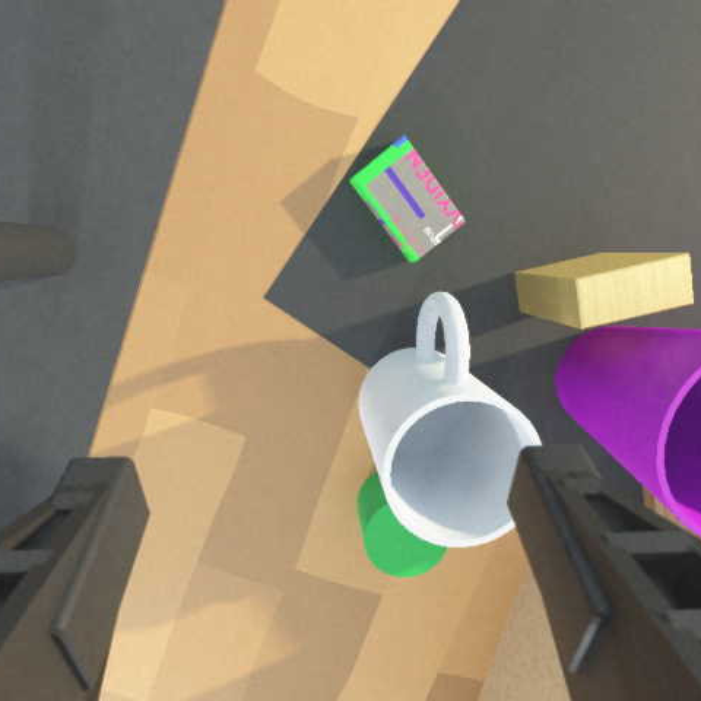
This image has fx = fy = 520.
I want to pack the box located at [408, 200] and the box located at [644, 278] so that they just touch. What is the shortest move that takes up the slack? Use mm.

44mm.

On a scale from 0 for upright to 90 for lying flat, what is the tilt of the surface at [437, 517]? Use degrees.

0 deg.

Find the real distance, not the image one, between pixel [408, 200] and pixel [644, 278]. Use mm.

118mm.

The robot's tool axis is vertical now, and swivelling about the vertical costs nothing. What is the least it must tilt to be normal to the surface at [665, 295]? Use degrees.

0 deg.

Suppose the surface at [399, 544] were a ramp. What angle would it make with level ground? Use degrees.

0 deg.

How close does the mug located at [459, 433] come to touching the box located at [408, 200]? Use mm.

26mm.

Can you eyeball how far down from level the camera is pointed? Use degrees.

78 deg.

